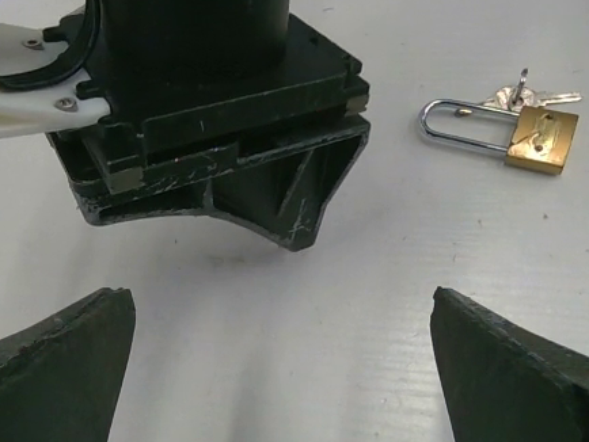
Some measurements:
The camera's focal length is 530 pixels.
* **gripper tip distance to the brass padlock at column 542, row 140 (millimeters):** 174
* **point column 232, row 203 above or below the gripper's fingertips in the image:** above
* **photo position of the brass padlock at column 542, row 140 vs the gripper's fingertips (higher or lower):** higher
